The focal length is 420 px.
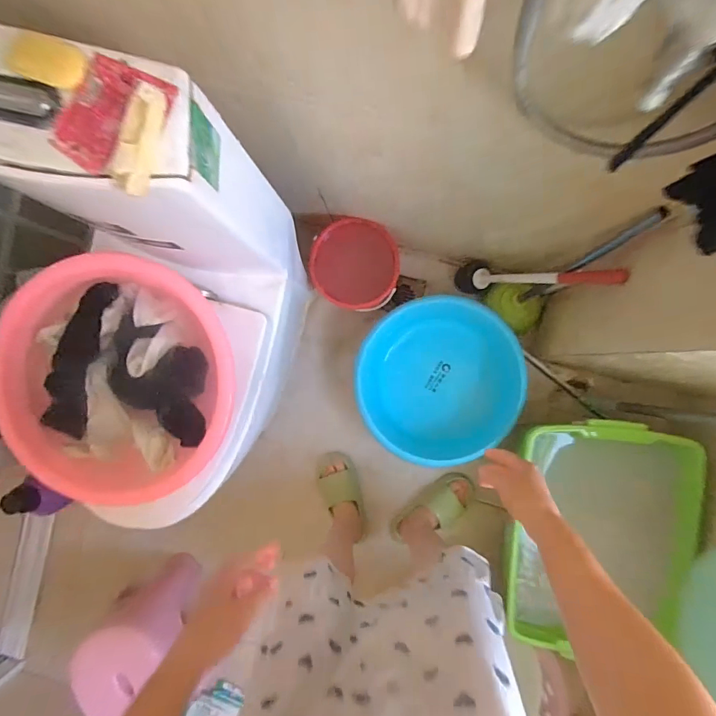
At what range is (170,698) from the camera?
13.94 inches

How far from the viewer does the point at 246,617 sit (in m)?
0.431

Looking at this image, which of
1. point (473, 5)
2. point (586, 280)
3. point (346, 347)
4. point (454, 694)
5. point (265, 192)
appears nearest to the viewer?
point (473, 5)

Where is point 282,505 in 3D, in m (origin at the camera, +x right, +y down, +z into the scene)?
(-0.262, 0.516, 1.423)

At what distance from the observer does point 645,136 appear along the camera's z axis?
1.033 feet

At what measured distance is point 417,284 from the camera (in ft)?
4.106

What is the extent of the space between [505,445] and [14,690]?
71.82 inches

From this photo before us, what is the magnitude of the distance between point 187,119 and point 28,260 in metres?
0.888

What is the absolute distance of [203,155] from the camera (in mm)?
463

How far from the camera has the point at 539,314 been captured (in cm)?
112.2

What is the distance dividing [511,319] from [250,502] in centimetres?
101.8

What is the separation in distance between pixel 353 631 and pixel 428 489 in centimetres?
59.4

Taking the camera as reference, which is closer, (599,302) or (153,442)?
(153,442)

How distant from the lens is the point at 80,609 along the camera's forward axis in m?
1.581

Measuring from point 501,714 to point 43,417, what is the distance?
809mm

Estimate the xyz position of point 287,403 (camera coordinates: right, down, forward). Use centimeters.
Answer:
(-22.3, 15.0, 133.2)

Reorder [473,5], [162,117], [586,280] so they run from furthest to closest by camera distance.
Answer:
1. [586,280]
2. [162,117]
3. [473,5]

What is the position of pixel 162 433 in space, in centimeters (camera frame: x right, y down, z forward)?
(-32.6, 12.8, 69.8)

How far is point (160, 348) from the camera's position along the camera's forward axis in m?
0.697

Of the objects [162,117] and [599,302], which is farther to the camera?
[599,302]

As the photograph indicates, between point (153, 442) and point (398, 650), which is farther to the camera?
point (153, 442)

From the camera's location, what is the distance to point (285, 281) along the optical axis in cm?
81.6

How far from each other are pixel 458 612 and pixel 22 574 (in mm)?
1641
